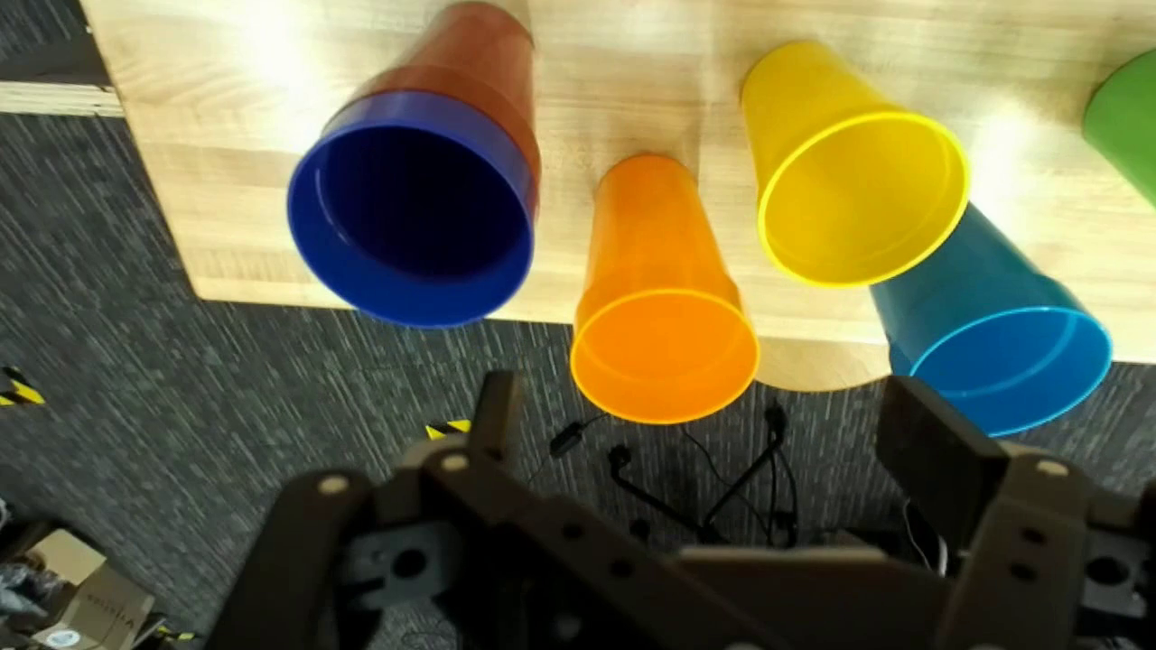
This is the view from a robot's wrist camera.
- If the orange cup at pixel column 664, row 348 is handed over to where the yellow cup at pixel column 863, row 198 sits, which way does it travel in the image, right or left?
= right
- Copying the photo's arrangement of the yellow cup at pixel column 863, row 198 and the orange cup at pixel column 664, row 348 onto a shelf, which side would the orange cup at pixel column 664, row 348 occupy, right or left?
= left
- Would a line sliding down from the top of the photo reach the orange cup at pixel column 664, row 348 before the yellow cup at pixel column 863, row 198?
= no
